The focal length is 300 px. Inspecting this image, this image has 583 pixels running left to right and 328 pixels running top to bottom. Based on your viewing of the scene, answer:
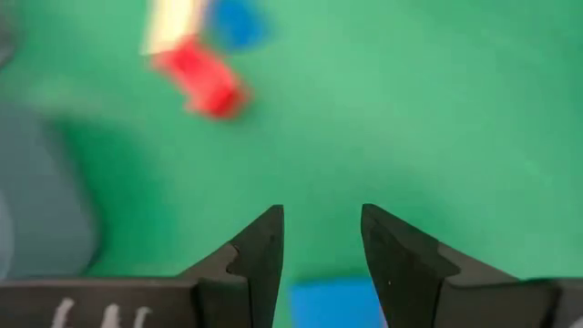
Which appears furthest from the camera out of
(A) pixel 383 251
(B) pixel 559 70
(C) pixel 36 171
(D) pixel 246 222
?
(C) pixel 36 171

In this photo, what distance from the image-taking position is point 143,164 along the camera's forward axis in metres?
0.247

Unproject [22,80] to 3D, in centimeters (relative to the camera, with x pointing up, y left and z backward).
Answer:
(8.7, 27.5, -29.9)

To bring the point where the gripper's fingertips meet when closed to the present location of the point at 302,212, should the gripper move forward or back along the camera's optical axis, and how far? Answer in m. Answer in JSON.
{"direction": "forward", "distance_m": 0.090}

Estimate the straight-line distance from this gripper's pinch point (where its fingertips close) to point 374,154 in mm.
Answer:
90

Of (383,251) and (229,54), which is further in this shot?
(229,54)

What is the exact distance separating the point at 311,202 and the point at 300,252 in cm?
3.5

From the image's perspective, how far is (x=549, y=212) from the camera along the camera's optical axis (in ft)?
0.507

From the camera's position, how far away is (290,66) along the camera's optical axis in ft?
0.679

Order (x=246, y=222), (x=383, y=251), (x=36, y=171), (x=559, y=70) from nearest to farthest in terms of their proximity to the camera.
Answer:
(x=383, y=251) → (x=559, y=70) → (x=246, y=222) → (x=36, y=171)

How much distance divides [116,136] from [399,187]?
23.6cm

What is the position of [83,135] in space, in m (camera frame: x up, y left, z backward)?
(0.028, 0.193, -0.270)

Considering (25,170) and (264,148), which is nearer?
(264,148)

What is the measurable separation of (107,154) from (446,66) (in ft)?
0.895

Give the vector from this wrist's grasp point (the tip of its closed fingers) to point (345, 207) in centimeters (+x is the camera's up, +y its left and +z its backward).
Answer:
(-0.8, -2.3, -8.1)

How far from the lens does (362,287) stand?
0.597 ft

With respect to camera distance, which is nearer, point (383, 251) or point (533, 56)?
point (383, 251)

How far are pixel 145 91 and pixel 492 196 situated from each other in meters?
0.262

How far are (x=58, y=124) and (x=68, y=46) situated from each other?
74 millimetres

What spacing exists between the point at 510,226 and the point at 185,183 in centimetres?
21.6

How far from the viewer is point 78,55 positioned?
0.275 m

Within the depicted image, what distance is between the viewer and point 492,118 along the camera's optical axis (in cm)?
16.5

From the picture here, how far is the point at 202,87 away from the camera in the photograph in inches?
8.31

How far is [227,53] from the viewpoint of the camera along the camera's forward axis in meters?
0.224

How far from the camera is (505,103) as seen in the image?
164mm

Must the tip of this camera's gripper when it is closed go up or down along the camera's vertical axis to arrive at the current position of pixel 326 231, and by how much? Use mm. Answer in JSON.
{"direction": "down", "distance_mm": 24}

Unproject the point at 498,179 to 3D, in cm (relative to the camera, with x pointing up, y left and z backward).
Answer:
(-0.8, -11.4, -16.3)
